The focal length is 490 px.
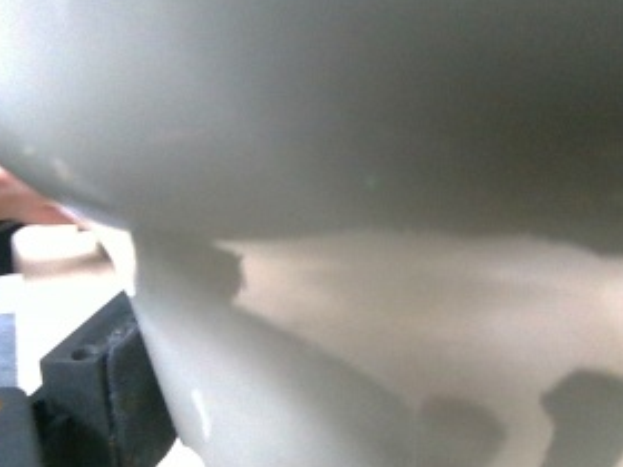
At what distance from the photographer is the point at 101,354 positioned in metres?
0.067

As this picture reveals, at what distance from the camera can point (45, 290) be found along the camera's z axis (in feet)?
1.193

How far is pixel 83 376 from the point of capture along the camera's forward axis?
6.7cm

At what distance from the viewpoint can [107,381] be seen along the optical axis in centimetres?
6.8

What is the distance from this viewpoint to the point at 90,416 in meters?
0.068

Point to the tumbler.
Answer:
(430, 254)

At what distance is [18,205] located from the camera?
1.097 ft

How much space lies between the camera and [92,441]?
0.068 m

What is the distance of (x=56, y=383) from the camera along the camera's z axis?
68mm
